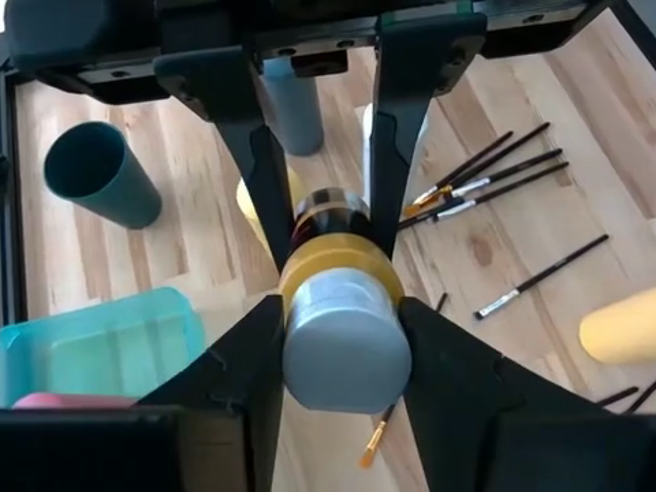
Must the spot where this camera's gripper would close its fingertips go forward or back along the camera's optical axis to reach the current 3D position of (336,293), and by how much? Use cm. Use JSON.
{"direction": "back", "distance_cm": 1.8}

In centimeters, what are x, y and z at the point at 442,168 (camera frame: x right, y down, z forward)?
(11.9, -8.1, 47.5)

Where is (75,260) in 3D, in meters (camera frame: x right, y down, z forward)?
(-0.279, 0.016, 0.470)

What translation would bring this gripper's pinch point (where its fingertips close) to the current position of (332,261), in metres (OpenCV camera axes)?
(-0.003, -0.016, -0.001)

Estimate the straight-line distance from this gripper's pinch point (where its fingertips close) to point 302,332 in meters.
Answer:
0.025

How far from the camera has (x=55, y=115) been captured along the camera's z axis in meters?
0.540

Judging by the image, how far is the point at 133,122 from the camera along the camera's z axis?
52.8 cm

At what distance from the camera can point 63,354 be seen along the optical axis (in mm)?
434

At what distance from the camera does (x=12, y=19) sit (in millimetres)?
123

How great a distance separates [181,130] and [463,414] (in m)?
0.516

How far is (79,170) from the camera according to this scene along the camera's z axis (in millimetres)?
428

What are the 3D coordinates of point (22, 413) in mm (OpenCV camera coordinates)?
(-25, 14, 34)

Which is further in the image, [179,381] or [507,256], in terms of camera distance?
[507,256]

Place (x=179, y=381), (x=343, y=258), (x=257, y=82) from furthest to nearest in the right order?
(x=257, y=82)
(x=343, y=258)
(x=179, y=381)

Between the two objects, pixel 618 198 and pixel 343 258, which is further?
pixel 618 198

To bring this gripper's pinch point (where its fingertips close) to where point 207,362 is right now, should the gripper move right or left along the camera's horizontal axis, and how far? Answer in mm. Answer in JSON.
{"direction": "left", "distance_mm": 23}

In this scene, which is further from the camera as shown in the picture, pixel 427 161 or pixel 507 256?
pixel 427 161

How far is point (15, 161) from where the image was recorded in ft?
1.693

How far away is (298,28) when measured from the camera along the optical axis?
0.145 meters

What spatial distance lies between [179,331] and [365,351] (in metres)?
0.387

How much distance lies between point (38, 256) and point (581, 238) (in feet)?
1.868

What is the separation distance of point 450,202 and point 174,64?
14.56 inches

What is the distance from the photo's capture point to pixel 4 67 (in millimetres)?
548

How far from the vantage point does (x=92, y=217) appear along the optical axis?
1.598 feet

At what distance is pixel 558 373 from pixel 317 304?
38.4cm

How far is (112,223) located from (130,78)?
353 millimetres

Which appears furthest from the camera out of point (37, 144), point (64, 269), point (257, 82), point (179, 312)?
point (37, 144)
